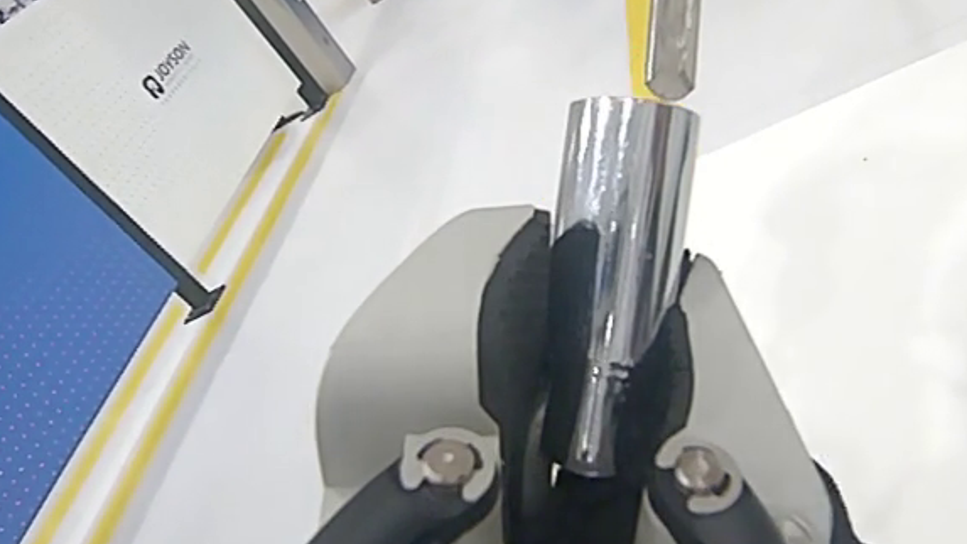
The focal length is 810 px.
how wide the chrome cylinder at column 628, row 151 is? A rough figure will do.
=> Just about 17 millimeters.
How long is it, the chrome cylinder at column 628, row 151? A rough figure will do.
=> Maybe 50 millimeters.
distance camera the chrome cylinder at column 628, row 151
A rough figure will do.
=> It's roughly 106 millimeters from the lens.
